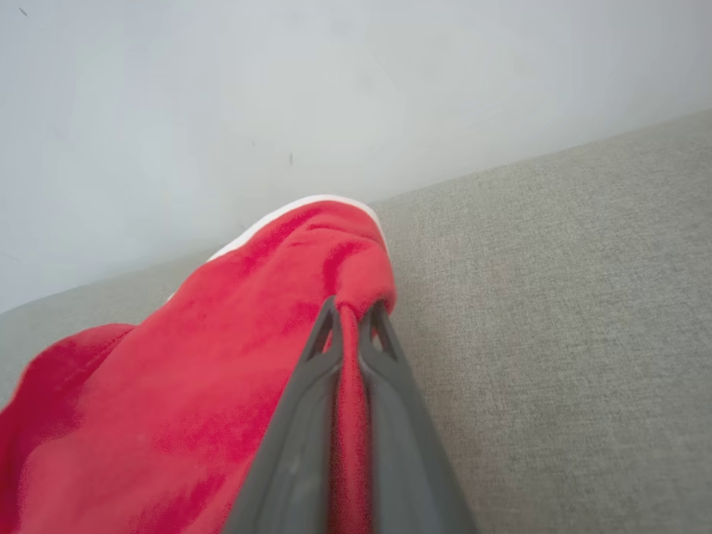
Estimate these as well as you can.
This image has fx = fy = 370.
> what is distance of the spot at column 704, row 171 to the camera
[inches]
It's about 6.4 inches away.
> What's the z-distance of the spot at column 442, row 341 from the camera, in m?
It's about 0.140 metres away.
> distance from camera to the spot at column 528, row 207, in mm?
About 181 millimetres from the camera.
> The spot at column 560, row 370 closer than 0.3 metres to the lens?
Yep
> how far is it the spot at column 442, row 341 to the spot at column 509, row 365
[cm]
I'd say 2.5 centimetres.
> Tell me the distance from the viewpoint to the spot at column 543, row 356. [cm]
Roughly 12.4 centimetres from the viewpoint.
